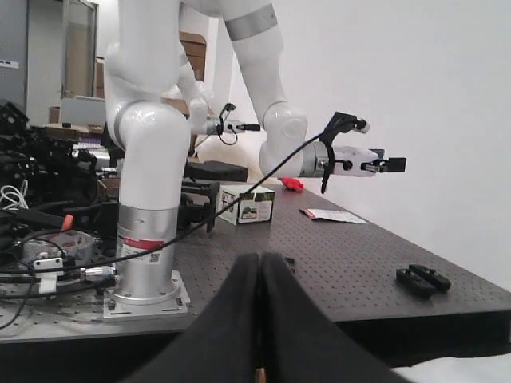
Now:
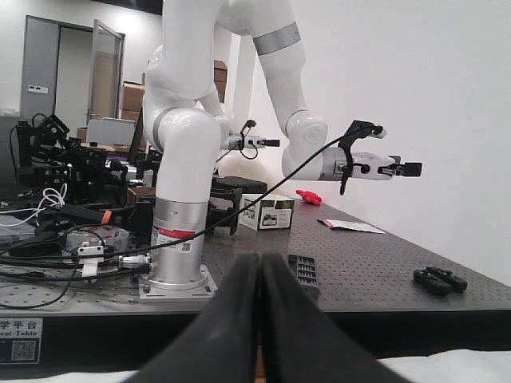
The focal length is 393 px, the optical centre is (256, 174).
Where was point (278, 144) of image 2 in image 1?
[258, 129]
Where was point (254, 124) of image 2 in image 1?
[233, 107]
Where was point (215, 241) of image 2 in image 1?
[190, 239]
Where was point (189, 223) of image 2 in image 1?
[157, 232]
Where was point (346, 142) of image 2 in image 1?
[327, 137]
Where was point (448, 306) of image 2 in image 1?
[431, 309]
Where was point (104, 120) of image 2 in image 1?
[77, 98]
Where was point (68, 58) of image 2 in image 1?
[38, 30]
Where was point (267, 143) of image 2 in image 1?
[247, 127]
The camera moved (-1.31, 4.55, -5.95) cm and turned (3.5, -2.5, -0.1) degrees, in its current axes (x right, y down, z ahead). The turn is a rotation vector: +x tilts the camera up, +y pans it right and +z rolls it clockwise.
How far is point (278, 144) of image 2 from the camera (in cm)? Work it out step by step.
Same point in image 1: (258, 129)
Lens distortion: small
Without the rotation = (258, 129) rotated by (-3.5, 2.5, 0.1) degrees = (275, 153)
Disparity in y = 153 − 144 = 9 px, too small to triangulate
Depth by eye ≈ 174.7 cm
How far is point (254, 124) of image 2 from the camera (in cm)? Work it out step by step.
Same point in image 1: (233, 107)
Lens distortion: small
Without the rotation = (233, 107) rotated by (-3.5, 2.5, 0.1) degrees = (250, 132)
Disparity in y = 132 − 124 = 8 px, too small to triangulate
Depth by eye ≈ 177.4 cm
